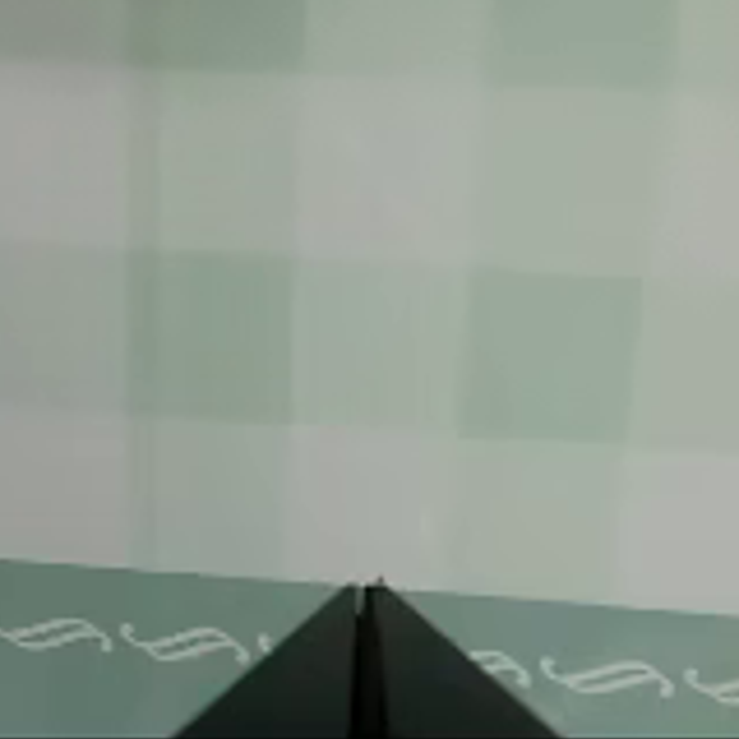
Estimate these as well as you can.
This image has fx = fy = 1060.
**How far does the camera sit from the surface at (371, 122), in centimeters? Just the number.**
25.3

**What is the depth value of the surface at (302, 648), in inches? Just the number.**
6.3

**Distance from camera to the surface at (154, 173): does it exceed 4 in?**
Yes

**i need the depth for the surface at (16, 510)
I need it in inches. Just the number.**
10.9

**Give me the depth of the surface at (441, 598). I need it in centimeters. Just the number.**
27.3

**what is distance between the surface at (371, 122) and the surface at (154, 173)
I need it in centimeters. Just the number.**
5.4

